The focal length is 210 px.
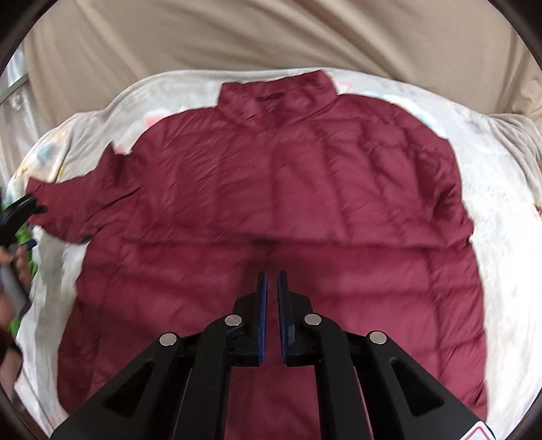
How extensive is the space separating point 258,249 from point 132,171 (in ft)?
0.891

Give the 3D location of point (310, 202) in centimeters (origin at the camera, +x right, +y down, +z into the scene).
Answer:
(4.1, -2.9, 22.5)

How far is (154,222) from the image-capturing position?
230mm

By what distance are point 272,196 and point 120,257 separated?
0.201 m

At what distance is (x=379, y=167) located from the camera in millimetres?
237

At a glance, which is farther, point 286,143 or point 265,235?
point 286,143

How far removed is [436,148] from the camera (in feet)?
0.775

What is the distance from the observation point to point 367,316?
0.152 metres

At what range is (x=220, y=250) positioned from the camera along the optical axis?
0.672ft

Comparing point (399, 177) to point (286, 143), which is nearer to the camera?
point (399, 177)

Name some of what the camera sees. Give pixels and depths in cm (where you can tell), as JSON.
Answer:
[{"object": "pale floral blanket", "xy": [501, 190]}, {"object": "maroon quilted puffer jacket", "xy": [288, 210], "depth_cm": 22.2}]

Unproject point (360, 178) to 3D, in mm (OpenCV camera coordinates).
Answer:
(106, -60, 233)

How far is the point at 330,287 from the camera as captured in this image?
0.171 meters

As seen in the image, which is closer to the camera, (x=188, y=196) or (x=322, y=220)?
(x=322, y=220)

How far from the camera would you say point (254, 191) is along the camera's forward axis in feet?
0.795

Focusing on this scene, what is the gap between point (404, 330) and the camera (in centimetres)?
14.0

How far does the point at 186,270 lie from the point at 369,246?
0.180m

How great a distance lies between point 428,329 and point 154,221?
31.8cm
